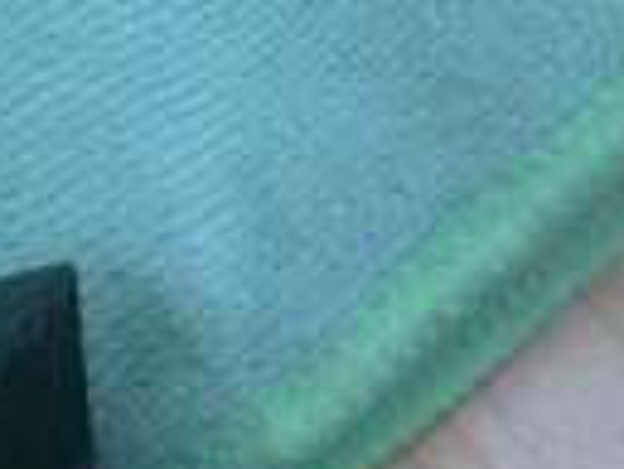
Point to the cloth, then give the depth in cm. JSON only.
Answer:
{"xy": [249, 55], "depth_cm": 10.6}

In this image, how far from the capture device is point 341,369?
0.333ft

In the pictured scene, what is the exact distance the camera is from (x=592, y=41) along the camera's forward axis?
0.354ft

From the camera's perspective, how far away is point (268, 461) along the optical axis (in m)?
0.10

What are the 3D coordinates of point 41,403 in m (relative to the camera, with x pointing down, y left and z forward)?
(0.013, 0.020, 0.080)

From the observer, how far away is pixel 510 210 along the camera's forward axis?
4.11 inches

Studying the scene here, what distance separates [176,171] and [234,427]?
2.5 cm

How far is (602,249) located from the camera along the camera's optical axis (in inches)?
4.57

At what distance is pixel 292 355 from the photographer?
0.336 feet

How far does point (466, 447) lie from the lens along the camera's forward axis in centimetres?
11.0

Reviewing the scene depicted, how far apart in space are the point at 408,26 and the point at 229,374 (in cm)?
4.2

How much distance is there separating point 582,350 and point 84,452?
5.6 cm

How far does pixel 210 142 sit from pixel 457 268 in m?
0.03

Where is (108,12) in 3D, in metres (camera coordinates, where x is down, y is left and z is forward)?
(-0.022, 0.020, 0.107)

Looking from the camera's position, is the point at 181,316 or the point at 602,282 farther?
the point at 602,282

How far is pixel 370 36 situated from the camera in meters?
0.11
